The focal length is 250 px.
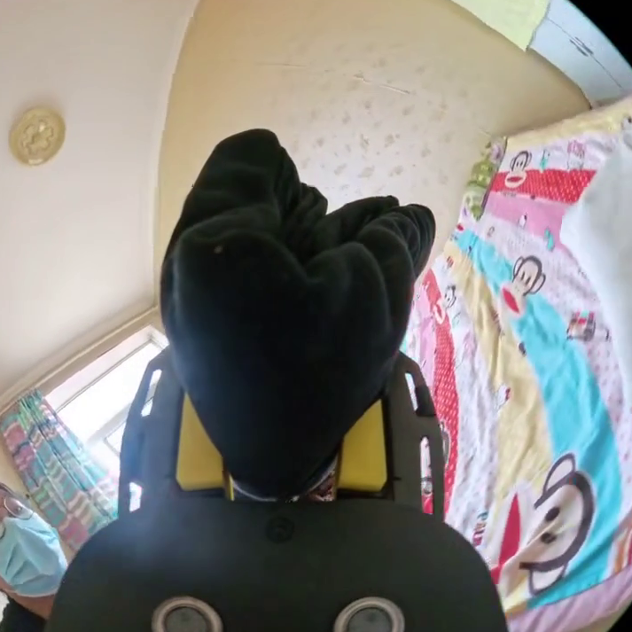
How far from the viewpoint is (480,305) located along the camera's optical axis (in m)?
0.632

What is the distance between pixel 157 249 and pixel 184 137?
1077mm

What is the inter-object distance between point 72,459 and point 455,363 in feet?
6.930

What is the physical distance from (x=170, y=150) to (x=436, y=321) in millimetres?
2105

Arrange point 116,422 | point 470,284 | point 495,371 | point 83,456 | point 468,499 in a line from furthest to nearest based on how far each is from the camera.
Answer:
1. point 116,422
2. point 83,456
3. point 470,284
4. point 495,371
5. point 468,499

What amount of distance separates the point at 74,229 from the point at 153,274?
1050 mm

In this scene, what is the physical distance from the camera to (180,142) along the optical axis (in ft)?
4.648

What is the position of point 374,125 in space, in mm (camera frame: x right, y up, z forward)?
(324, 952, 1040)

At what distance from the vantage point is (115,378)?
5.696ft

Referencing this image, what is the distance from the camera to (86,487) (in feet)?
2.767

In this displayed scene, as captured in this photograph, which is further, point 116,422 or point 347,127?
point 116,422

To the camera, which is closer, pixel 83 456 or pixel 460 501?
pixel 460 501

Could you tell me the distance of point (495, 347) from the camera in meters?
0.475

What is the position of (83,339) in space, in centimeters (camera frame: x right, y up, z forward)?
(-201.7, -16.7, 154.2)

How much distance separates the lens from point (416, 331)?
3.637ft

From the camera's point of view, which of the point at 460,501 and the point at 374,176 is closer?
the point at 460,501

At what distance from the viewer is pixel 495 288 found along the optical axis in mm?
592

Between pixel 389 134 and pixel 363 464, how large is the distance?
1.416 m

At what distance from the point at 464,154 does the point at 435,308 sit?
79.0 cm

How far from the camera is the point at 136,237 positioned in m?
1.768

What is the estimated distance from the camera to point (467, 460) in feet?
1.187

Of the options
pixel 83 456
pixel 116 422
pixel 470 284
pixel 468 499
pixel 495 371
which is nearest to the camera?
pixel 468 499

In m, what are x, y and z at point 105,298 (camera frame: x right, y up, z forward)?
(-1.843, 0.201, 1.686)
